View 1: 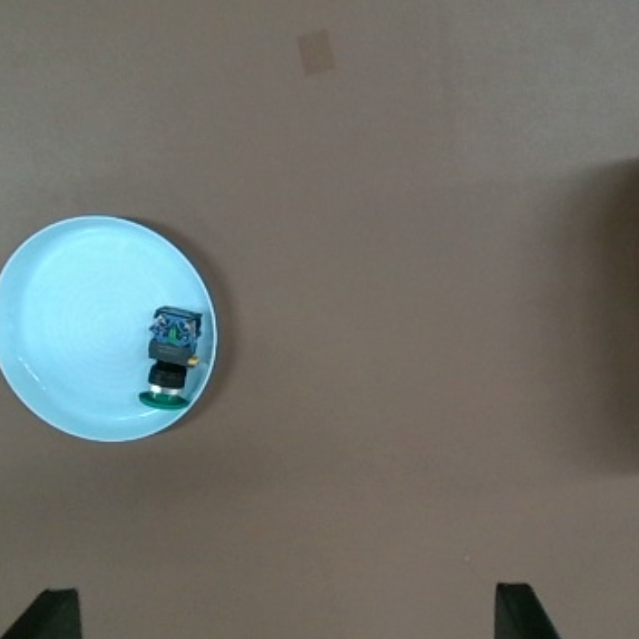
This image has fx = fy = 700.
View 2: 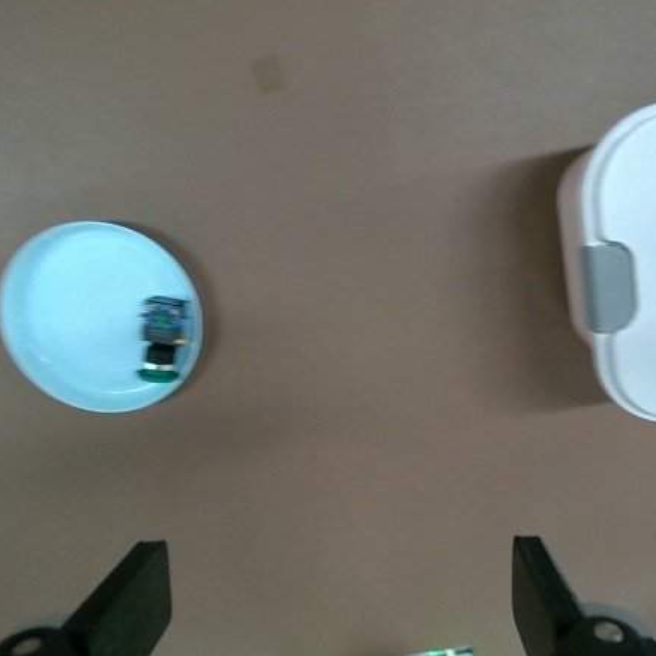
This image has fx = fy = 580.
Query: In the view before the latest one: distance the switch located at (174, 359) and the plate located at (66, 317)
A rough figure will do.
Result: 10 cm.
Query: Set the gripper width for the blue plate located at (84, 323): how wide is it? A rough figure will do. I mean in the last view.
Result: 19 cm.
